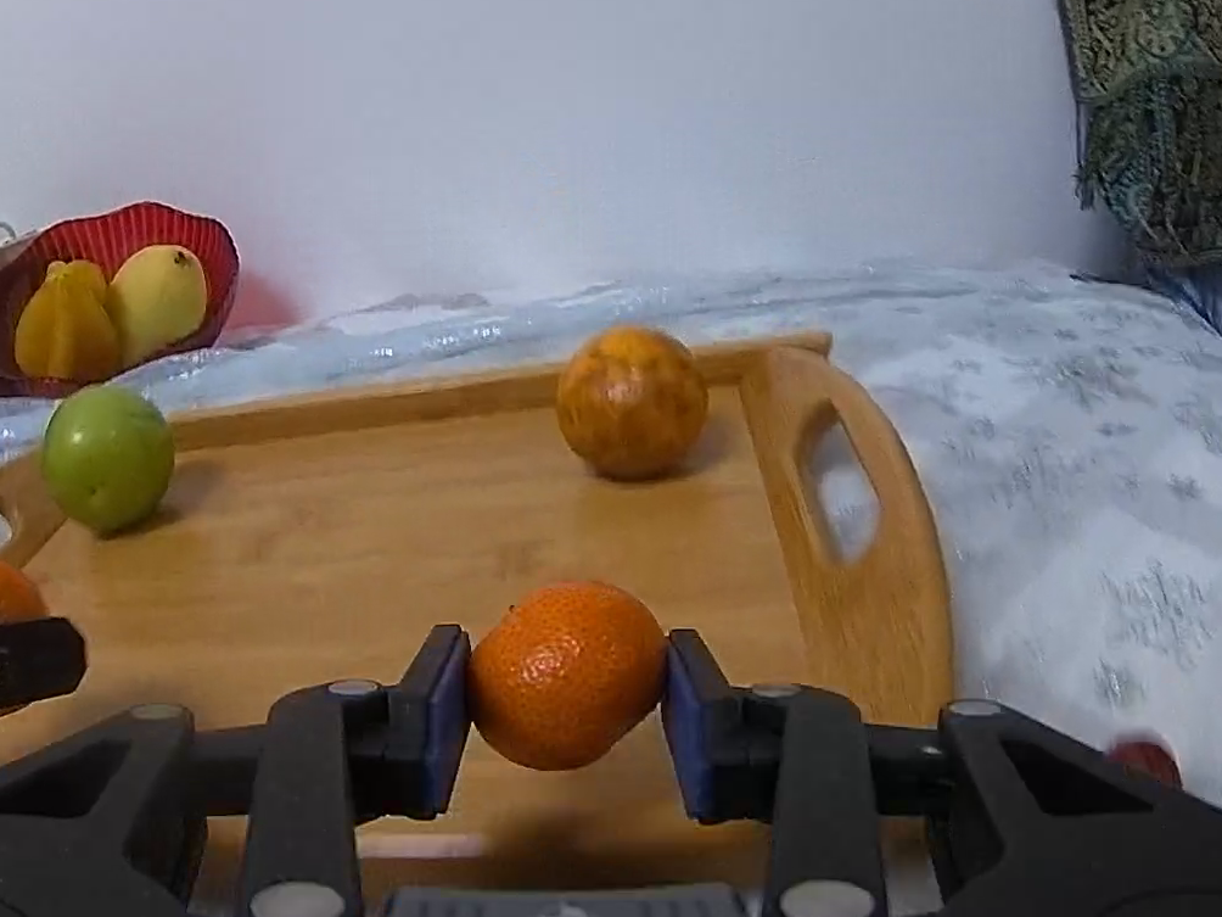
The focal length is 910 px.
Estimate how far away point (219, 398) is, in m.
0.50
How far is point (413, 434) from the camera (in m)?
0.39
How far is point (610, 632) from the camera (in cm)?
12.8
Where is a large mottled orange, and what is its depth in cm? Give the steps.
Location: (627, 390)
Edge pixels: (584, 459), (682, 345)
Apparent span = sqrt((682 - 584)^2 + (459 - 345)^2) = 150 px
Actual span ≈ 5.1 cm
Depth = focal length * actual span / apparent span = 910 * 5.1 / 150 = 30.9 cm
